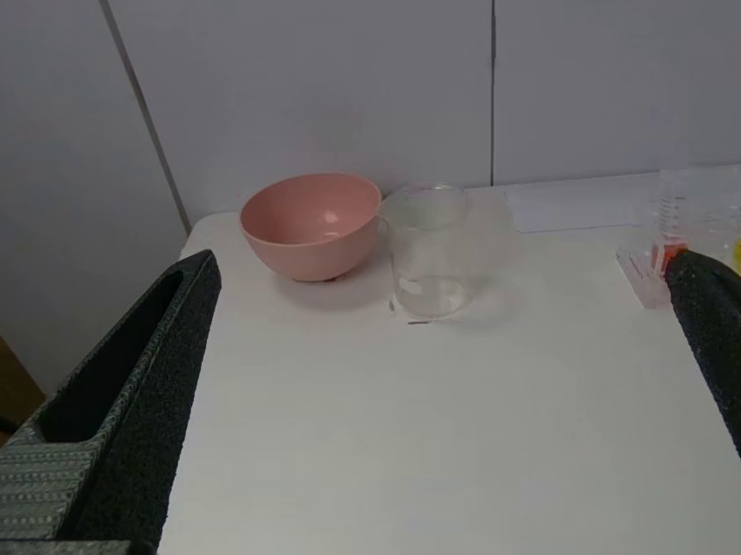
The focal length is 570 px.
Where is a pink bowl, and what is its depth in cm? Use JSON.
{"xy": [308, 217], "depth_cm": 64.2}
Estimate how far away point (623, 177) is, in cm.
68.6
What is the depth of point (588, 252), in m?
0.585
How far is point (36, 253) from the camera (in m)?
0.823
